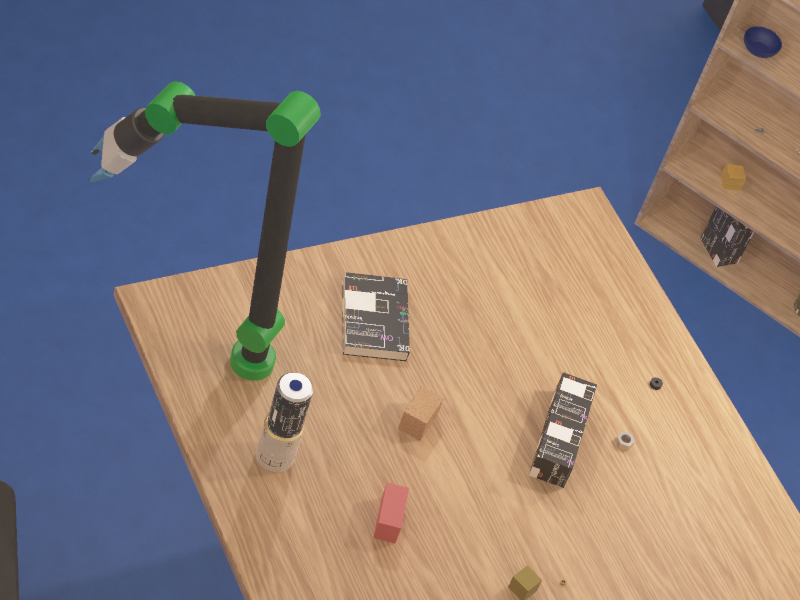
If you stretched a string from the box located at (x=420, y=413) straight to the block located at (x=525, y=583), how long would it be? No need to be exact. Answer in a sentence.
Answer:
I'd say 0.4 metres.
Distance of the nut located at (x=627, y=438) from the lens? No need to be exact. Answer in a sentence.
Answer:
I'd say 4.1 metres.
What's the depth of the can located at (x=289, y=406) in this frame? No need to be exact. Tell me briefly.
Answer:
Roughly 3.7 metres.
